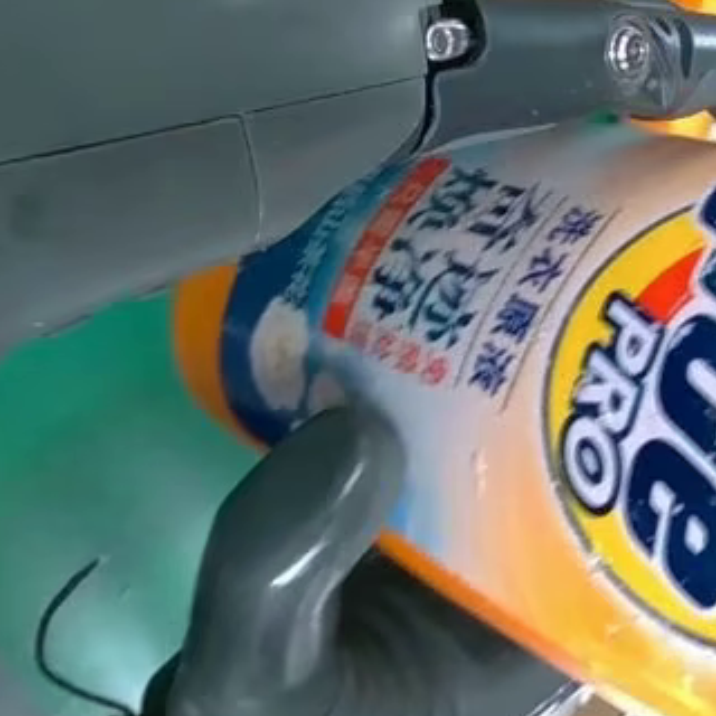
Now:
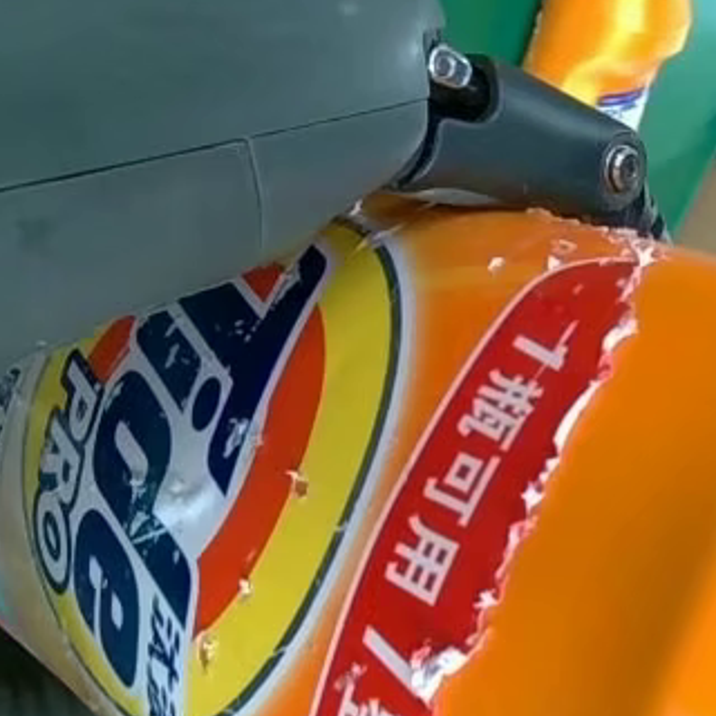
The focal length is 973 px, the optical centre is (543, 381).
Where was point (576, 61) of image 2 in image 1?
out of view
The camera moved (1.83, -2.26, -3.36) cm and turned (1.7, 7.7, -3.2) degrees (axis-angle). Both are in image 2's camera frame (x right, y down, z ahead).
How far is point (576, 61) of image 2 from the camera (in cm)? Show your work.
Match in image 1: out of view, so can't triangulate
Depth ≈ 49.4 cm
